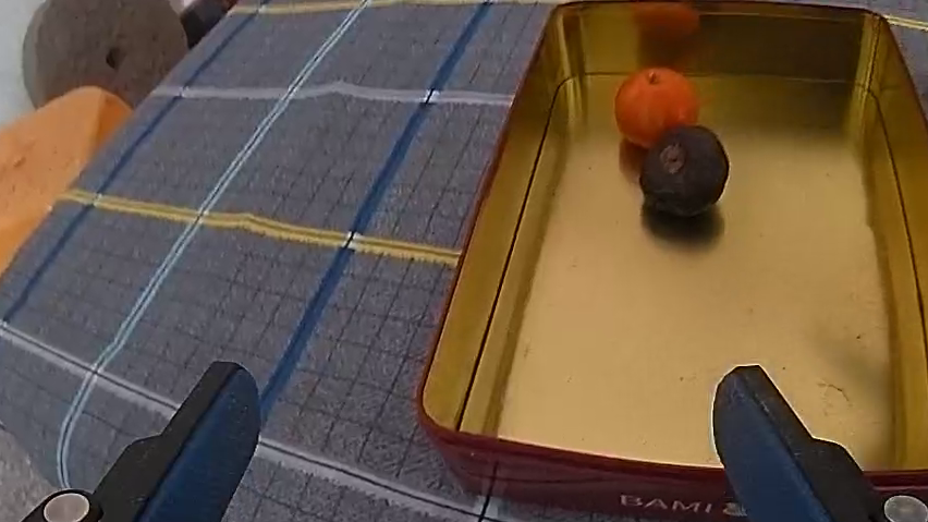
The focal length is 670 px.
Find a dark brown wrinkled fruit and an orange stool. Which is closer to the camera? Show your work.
Dark brown wrinkled fruit: pixel (683, 171), depth ≈ 27.2 cm
Orange stool: pixel (29, 182), depth ≈ 73.4 cm
Compare the depths: 27.2 < 73.4
Closer: dark brown wrinkled fruit
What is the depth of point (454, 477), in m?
0.223
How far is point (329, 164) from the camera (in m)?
0.361
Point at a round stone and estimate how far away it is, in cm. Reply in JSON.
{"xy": [106, 35], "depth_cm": 142.9}
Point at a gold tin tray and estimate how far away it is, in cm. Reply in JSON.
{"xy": [710, 356], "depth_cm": 23.5}
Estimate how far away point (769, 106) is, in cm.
32.0
